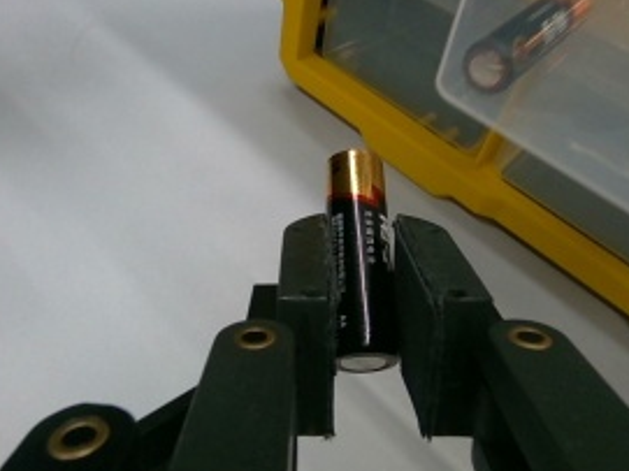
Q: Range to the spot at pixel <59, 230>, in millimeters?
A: 229 mm
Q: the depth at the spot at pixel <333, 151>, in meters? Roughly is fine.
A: 0.29 m
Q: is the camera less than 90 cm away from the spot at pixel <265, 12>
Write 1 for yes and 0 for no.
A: 1
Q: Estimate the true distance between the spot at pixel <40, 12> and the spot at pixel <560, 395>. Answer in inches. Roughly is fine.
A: 15 in
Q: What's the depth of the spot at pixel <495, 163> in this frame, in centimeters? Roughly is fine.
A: 25 cm
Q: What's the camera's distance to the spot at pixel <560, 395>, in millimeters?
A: 58 mm
